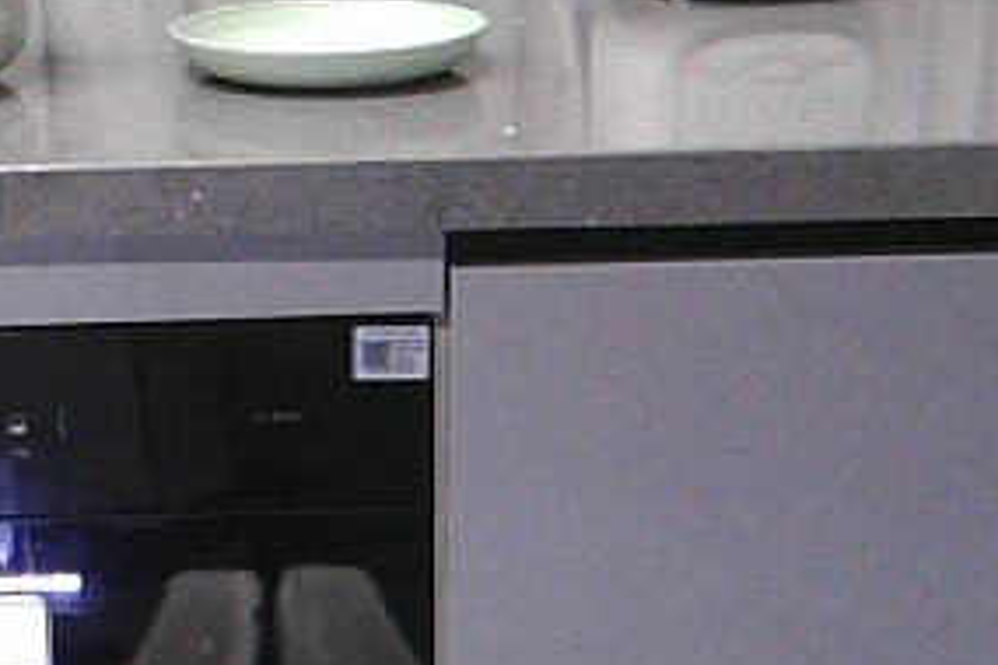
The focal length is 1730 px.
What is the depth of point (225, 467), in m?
0.928
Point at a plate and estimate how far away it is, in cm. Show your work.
Location: (432, 29)
Edge pixels: (180, 42), (477, 42)
Apparent size = 477 - 180 = 297 px
Physical size ≈ 17.6 cm
Distance from the camera = focal length * physical size / apparent size = 1730 * 17.6 / 297 = 102.5 cm
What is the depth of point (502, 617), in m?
0.953
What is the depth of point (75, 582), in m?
0.948
